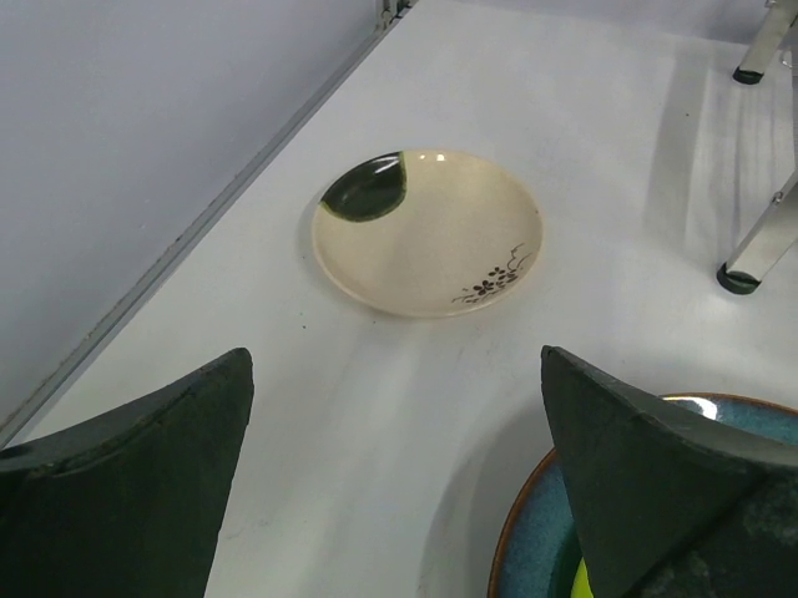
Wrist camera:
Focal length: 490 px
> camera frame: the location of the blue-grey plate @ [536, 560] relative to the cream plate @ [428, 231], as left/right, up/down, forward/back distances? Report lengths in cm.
right 3.6, then down 15.1, then back 14.3
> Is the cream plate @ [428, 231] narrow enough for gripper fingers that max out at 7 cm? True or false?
False
